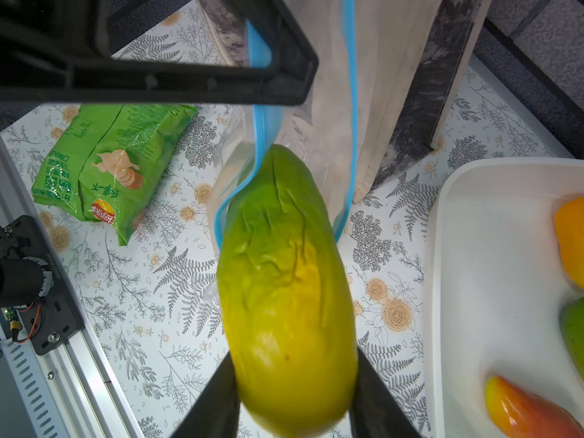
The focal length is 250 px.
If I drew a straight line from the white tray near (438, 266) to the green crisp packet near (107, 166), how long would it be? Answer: 16.9 inches.
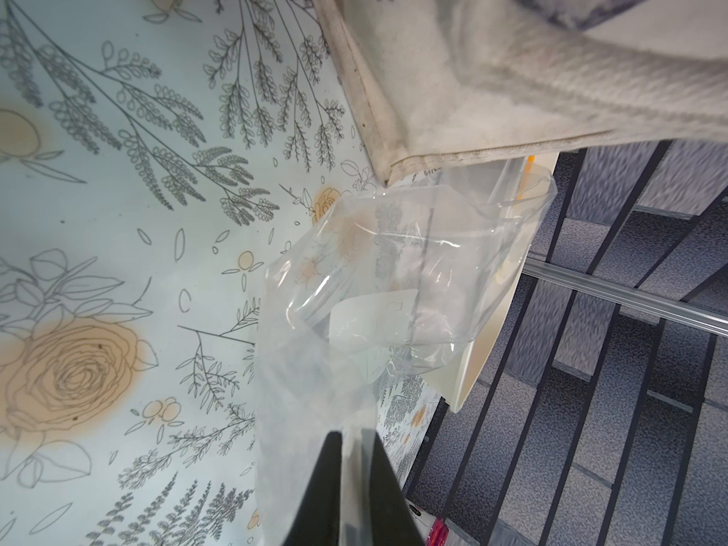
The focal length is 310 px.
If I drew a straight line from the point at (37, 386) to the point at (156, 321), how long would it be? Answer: 1.6 inches.
